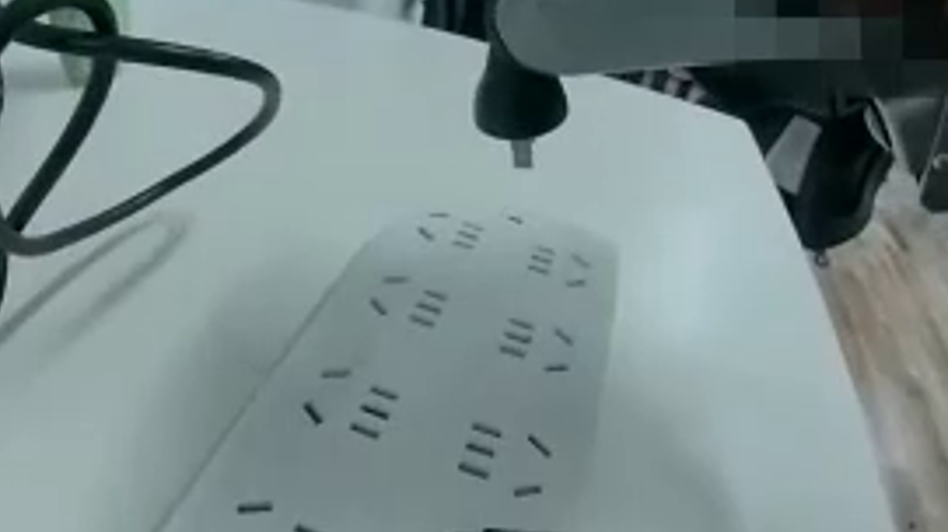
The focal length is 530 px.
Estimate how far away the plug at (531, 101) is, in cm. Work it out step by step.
Physical size ≈ 2.4 cm
Opposite edges: (479, 82), (564, 114)
Size in pixels = √((564 - 479)² + (114 - 82)²) = 91 px
Depth = focal length · physical size / size in pixels = 530 · 2.4 / 91 = 14.0 cm
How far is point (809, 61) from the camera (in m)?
0.10
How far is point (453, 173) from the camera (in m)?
0.29
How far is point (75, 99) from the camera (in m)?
0.28
